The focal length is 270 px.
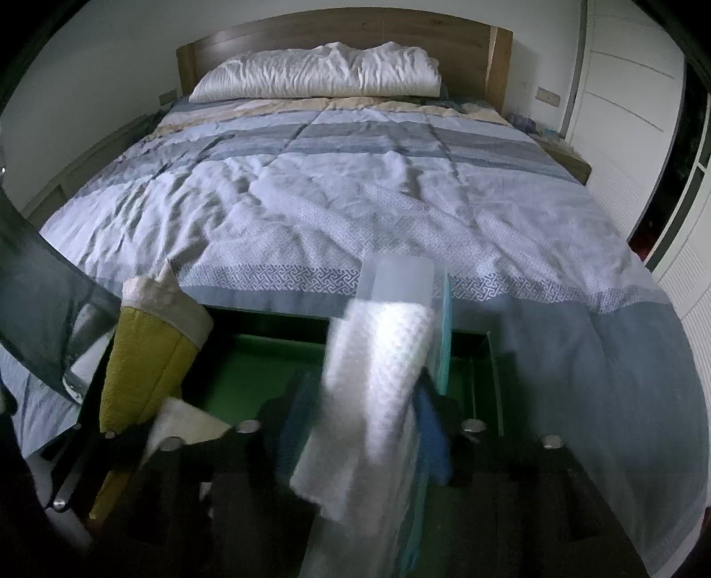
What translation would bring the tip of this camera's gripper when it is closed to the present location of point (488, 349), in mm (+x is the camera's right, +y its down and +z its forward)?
(81, -9, 37)

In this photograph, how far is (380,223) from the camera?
0.944ft

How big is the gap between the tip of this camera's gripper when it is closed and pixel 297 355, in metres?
0.081

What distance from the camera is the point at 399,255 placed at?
0.258 m

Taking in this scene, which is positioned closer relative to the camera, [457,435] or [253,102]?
[457,435]

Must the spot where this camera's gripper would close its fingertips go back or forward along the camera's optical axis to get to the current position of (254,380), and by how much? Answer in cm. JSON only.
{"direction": "forward", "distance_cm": 5.3}

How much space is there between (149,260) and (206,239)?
81mm

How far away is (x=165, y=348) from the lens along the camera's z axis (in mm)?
153

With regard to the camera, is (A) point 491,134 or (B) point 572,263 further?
(A) point 491,134

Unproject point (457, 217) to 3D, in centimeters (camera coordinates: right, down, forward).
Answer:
(11.4, -10.7, 30.7)

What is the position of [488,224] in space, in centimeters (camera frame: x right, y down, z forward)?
(15.2, -9.9, 30.1)

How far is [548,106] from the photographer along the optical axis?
0.996 m

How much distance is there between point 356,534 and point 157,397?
0.481 ft

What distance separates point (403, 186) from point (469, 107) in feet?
2.773

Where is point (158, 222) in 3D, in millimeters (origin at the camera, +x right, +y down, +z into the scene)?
(-287, -120, 306)

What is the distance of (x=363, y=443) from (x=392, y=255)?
184 mm

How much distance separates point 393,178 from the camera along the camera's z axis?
1.183ft

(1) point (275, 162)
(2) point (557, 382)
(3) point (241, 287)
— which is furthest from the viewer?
(1) point (275, 162)

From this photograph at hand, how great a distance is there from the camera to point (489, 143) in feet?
1.751

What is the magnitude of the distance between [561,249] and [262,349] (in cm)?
34.7

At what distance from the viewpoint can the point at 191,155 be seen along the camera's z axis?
506 mm

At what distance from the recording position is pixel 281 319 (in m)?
0.182

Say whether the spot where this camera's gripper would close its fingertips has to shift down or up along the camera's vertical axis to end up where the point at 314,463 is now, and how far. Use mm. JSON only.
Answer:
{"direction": "down", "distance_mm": 34}

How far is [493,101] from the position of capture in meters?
1.003

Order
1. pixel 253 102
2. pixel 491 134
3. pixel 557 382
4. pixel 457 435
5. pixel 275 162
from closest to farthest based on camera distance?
1. pixel 457 435
2. pixel 557 382
3. pixel 275 162
4. pixel 491 134
5. pixel 253 102

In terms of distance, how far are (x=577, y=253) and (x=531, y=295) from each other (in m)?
0.141
